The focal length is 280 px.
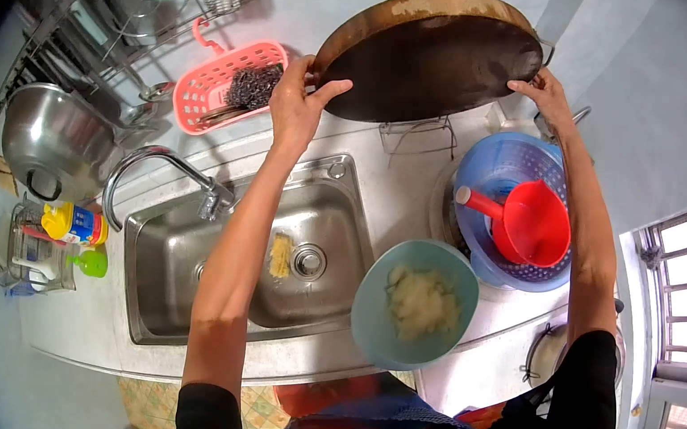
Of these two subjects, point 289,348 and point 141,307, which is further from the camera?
point 141,307

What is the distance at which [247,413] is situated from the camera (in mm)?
1203

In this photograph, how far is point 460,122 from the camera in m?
0.67

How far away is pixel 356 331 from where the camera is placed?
1.500 ft

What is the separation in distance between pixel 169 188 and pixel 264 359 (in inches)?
21.19

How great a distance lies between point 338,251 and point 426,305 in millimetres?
344

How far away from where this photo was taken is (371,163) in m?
0.63

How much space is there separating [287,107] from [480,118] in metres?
0.58

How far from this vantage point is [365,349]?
0.45 metres

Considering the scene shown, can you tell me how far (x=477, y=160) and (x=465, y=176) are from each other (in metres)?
0.05

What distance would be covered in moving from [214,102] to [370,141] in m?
0.37

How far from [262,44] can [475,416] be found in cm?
58.8

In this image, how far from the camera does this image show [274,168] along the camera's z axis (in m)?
0.29

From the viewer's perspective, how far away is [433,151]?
60.9 centimetres

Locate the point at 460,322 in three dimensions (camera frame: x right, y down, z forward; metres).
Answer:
(0.218, 0.203, 0.455)

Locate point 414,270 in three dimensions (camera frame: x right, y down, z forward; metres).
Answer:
(0.141, 0.111, 0.530)

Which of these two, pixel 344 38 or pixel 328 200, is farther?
pixel 328 200

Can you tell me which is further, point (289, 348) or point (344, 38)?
point (289, 348)

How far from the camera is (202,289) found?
0.26 meters

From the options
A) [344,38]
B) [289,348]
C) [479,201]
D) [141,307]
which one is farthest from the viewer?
[141,307]

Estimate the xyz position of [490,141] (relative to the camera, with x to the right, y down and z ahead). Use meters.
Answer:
(0.298, -0.156, 0.494)

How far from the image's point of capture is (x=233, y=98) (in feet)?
1.29

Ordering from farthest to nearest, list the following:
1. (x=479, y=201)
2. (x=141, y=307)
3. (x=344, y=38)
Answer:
(x=141, y=307), (x=479, y=201), (x=344, y=38)
